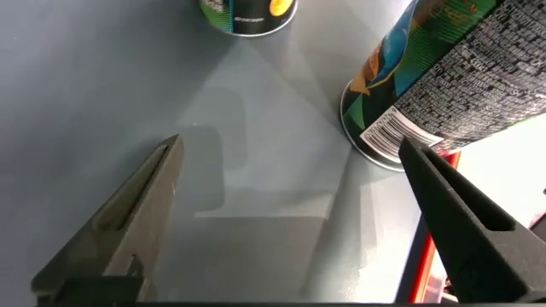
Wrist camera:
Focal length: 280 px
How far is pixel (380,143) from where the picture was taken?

Approximately 13.9 centimetres.

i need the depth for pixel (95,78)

About 15.6 centimetres from the camera.

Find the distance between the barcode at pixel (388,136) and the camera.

Roughly 13.0 centimetres.

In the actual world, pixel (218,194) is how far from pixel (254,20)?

Best guess: 10.0 centimetres.

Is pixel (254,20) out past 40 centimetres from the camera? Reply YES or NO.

NO

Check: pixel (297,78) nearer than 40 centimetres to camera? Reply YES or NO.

YES

